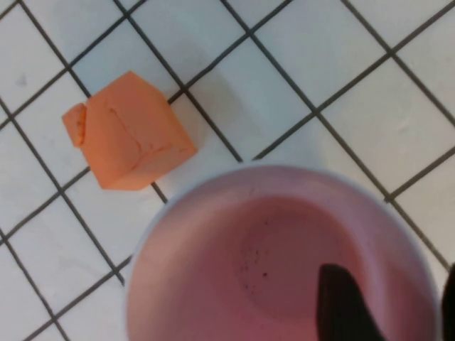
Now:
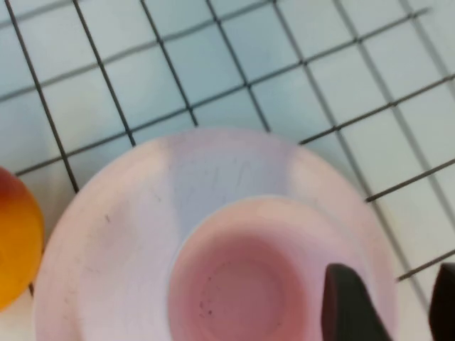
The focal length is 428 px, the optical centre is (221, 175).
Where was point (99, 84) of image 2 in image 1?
out of view
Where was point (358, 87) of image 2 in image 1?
out of view
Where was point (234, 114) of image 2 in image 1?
out of view
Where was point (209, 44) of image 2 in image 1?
out of view
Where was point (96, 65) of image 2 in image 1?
out of view
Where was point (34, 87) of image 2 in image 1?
out of view
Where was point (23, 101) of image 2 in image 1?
out of view
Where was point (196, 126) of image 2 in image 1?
out of view
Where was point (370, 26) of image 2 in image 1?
out of view
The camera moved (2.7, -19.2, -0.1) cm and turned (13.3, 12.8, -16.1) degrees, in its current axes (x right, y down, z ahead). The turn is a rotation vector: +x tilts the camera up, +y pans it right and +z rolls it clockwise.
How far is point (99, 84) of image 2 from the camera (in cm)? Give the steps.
Same point in image 1: out of view, so can't triangulate
Estimated depth ≈ 27.9 cm
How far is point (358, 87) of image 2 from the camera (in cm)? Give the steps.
Same point in image 1: out of view, so can't triangulate
Estimated depth ≈ 28.6 cm
